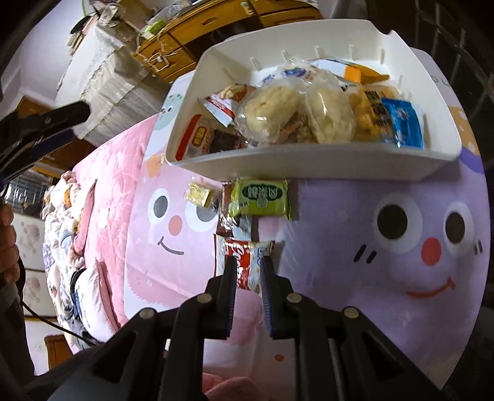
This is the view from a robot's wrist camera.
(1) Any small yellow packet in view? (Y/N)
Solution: Y
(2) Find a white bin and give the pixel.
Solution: (x=308, y=160)
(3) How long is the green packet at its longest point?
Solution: 6.7 cm
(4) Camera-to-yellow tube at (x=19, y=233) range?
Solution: There isn't a yellow tube in this view.
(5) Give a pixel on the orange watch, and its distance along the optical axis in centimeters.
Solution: I'd need a view that shows the orange watch, and this one doesn't.
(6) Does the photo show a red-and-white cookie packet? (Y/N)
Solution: Y
